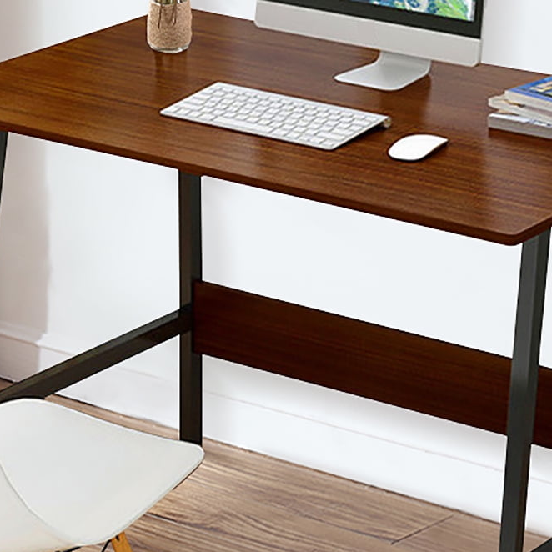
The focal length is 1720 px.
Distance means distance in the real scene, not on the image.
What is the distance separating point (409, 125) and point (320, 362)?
0.60 metres

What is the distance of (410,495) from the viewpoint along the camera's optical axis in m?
2.94

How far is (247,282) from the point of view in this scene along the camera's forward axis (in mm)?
3018

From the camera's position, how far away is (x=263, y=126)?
229 centimetres

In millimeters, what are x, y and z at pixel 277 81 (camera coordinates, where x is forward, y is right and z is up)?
(2499, 2, 283)

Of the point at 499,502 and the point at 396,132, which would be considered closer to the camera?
the point at 396,132

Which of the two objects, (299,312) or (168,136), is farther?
(299,312)

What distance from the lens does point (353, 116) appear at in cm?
232

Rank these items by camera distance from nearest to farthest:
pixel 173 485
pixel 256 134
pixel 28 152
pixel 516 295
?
pixel 173 485 < pixel 256 134 < pixel 516 295 < pixel 28 152

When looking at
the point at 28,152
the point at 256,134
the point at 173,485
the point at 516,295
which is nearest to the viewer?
the point at 173,485

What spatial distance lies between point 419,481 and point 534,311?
899mm

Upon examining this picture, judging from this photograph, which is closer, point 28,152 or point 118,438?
point 118,438

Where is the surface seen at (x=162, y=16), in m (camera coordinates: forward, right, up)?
(2.60, -0.17, 0.39)

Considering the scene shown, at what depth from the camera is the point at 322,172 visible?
2.14 m

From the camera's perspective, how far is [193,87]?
247 centimetres

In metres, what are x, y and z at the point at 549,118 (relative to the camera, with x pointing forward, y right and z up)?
(2.26, 0.36, 0.21)

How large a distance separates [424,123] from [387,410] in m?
0.75

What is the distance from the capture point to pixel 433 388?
268cm

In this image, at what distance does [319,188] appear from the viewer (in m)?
2.09

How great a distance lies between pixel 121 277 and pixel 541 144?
1155mm

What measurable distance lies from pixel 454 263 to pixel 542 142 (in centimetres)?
55

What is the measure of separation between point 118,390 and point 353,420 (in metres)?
0.52

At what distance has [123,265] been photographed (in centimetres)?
318
